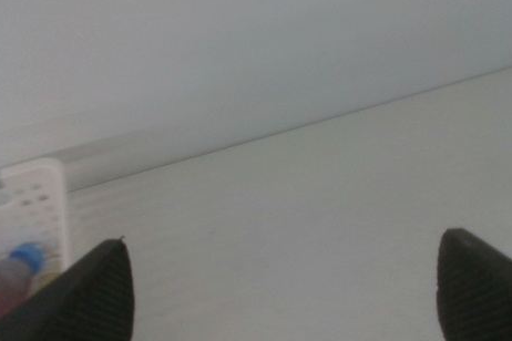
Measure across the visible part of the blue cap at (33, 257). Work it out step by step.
Physical size ~ 3.1 cm
Edges: (17, 247), (43, 264)
Size in pixels = sqrt((43 - 17)**2 + (264 - 247)**2) = 31 px
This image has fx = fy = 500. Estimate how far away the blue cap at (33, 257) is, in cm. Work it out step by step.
Distance from the camera = focal length * physical size / size in pixels = 500 * 3.1 / 31 = 50.0 cm
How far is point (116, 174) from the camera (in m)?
0.630
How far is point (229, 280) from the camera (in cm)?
52.1
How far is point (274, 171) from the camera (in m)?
0.614
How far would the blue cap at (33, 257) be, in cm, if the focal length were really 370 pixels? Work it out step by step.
Distance from the camera = focal length * physical size / size in pixels = 370 * 3.1 / 31 = 37.0 cm
